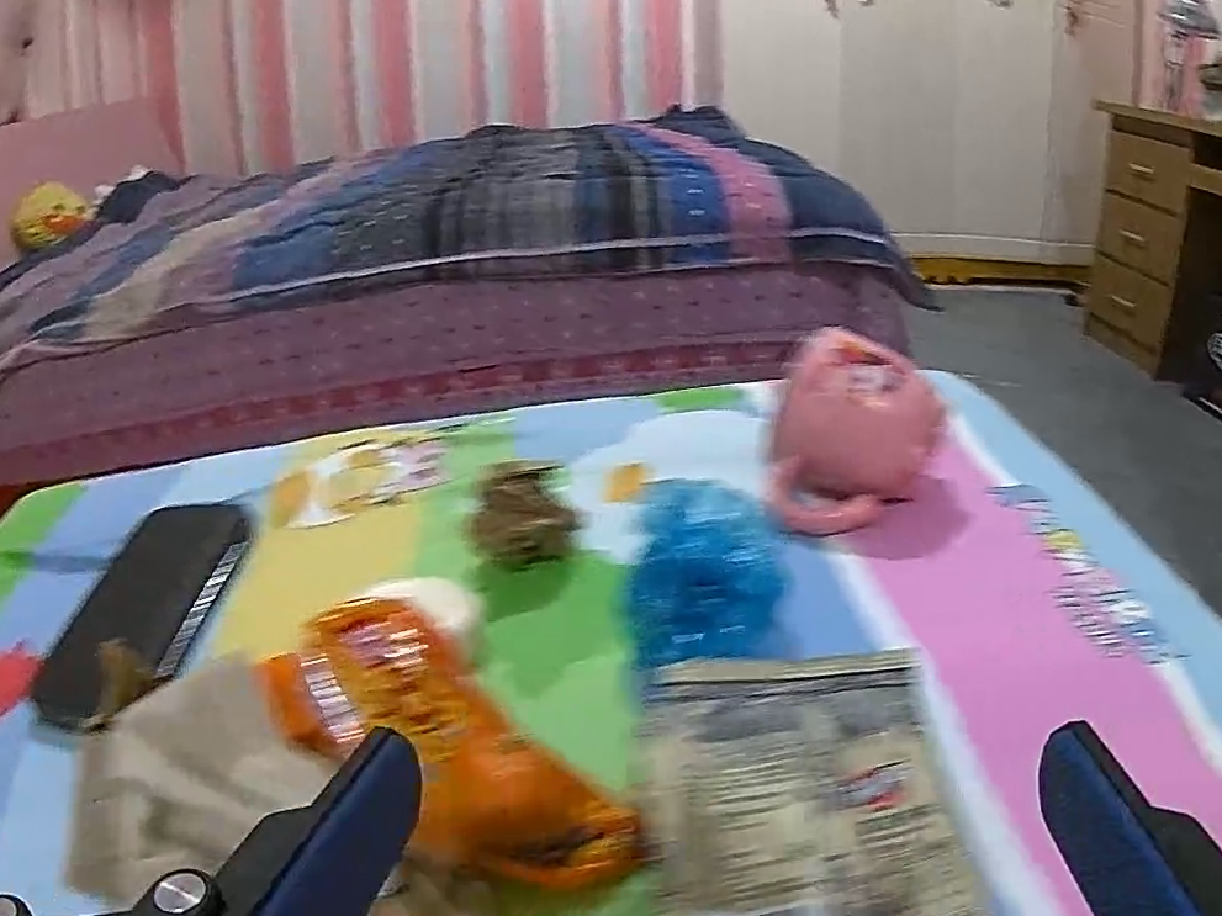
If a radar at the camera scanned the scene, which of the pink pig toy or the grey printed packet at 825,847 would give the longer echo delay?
The pink pig toy
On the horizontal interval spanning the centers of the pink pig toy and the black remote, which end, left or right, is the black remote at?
Left
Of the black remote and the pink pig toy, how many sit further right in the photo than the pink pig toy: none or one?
None
